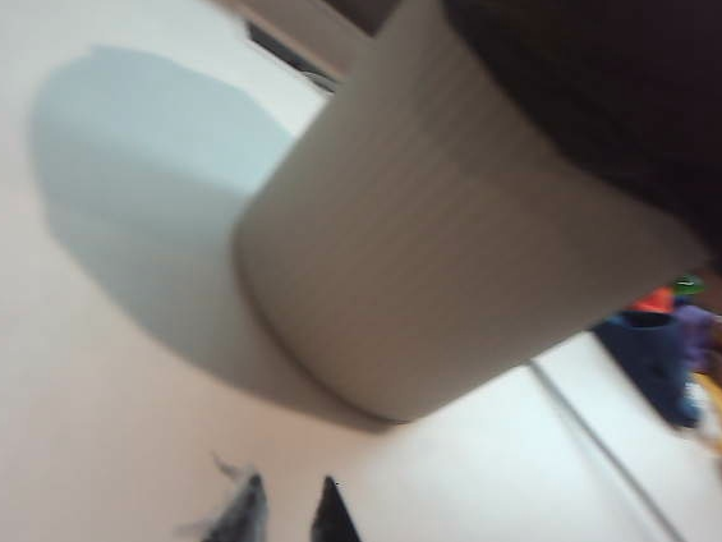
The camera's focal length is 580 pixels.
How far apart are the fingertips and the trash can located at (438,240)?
7.0 in.
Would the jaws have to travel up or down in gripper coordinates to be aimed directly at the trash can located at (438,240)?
Down.
